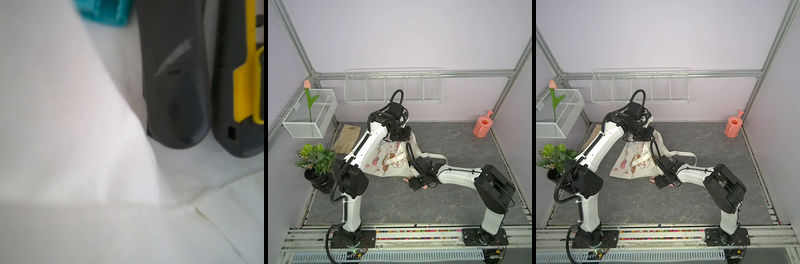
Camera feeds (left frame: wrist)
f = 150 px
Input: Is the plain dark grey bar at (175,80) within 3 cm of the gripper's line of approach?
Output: nope
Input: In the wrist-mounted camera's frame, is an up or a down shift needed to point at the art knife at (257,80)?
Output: up
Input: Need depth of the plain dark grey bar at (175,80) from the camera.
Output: 7.7 cm
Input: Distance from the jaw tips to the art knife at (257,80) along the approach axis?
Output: 1.1 cm
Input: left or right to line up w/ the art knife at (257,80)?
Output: right
